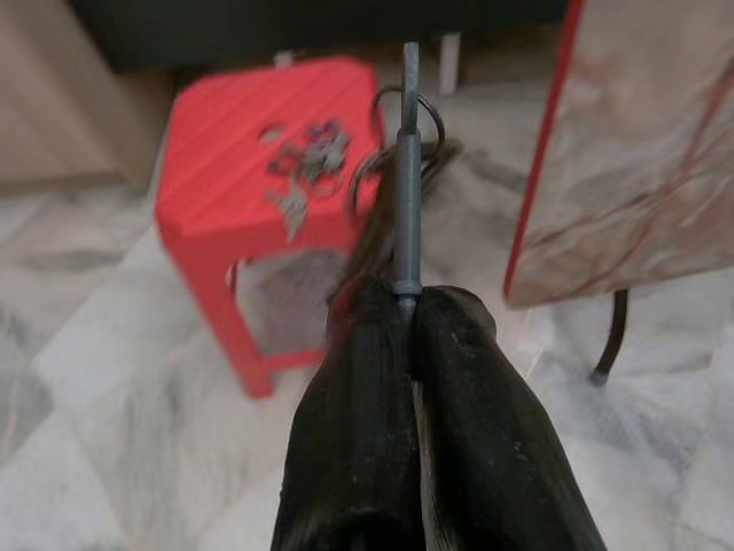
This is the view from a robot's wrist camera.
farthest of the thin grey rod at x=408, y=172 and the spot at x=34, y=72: the spot at x=34, y=72
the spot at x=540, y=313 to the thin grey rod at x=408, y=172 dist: 85.4 cm
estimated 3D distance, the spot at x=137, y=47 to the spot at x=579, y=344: 106.8 cm
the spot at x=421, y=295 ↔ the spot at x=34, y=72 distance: 103.5 cm
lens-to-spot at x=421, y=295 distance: 9.1 cm
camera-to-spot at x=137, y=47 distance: 96.5 cm
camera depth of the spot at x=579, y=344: 85.4 cm
